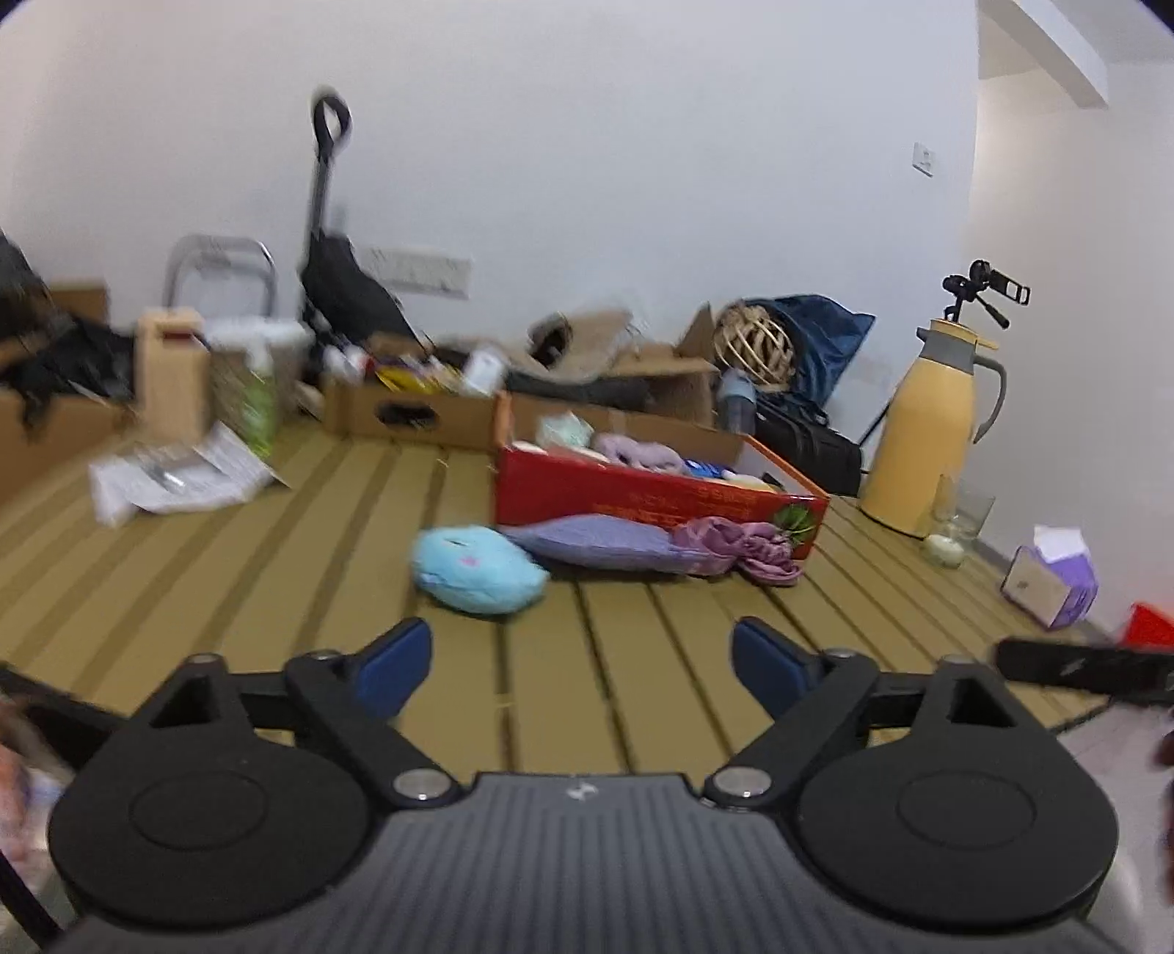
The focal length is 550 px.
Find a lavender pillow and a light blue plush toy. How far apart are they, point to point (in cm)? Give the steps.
Lavender pillow: pixel (594, 541), depth ≈ 40.4 cm
Light blue plush toy: pixel (476, 569), depth ≈ 34.6 cm
Offset across the image ≈ 7.8 cm
Depth offset = 40.4 - 34.6 = 5.8 cm
Straight-line distance = sqrt(offset across the image^2 + depth offset^2) = sqrt(7.8^2 + 5.8^2) = 9.7 cm
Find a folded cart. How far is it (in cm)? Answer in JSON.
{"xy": [329, 257], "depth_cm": 87.4}
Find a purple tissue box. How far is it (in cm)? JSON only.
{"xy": [1050, 583], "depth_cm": 47.4}
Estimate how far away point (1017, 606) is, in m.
0.522
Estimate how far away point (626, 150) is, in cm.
109.3
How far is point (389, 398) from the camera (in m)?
0.616
